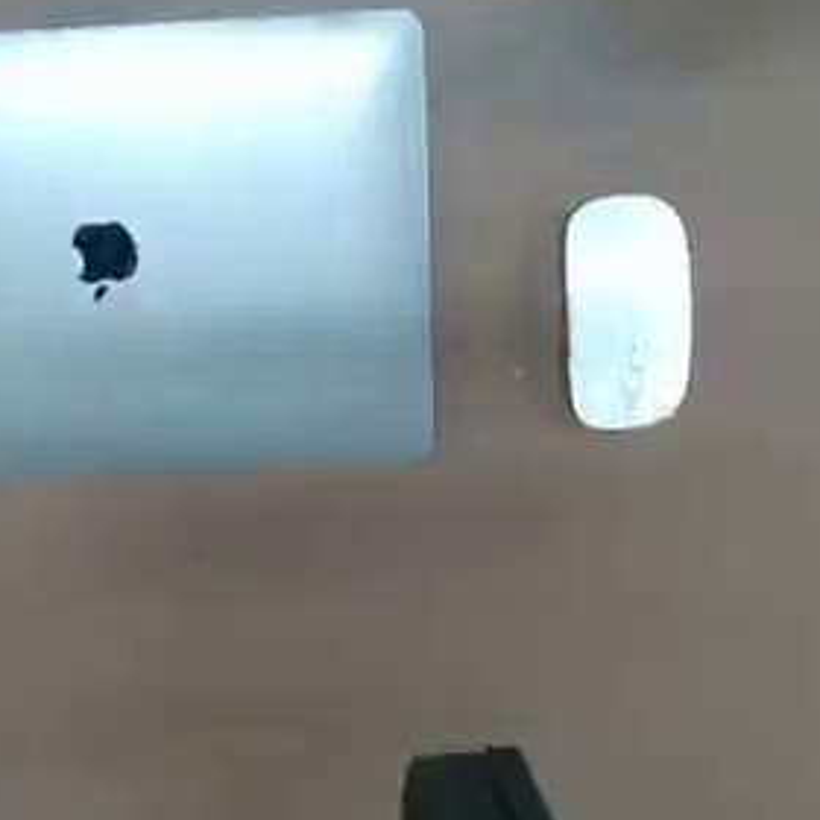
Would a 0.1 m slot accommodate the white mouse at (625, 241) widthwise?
Yes.
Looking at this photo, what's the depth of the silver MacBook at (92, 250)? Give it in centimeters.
Roughly 53.8 cm.
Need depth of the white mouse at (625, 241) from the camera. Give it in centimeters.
Roughly 53.0 cm.
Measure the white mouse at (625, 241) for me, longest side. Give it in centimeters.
Roughly 11.2 cm.
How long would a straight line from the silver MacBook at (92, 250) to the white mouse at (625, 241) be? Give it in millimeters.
Roughly 251 mm.
